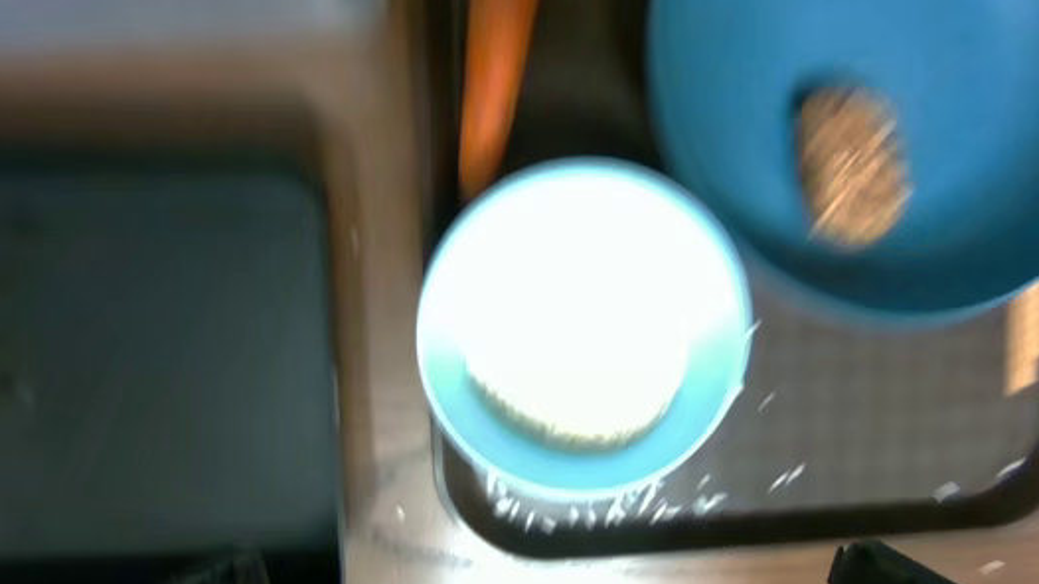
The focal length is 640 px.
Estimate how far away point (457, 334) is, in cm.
24.9
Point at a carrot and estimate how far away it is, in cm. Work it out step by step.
Pixel: (480, 99)
Edge pixels: (465, 90), (516, 97)
Size in the image = sqrt((516 - 465)**2 + (97 - 90)**2) = 51 px
True size ~ 1.9 cm
Distance from the camera = focal length * true size / size in the image = 640 * 1.9 / 51 = 23.8 cm
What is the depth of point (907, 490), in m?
0.303
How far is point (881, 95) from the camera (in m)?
0.273
